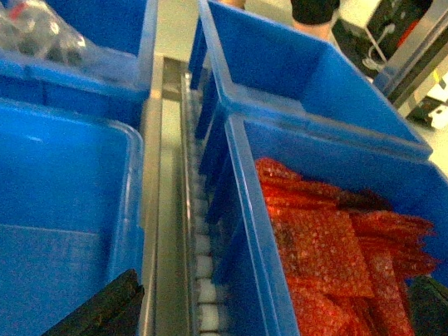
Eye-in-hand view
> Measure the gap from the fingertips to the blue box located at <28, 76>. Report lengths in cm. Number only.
35.2
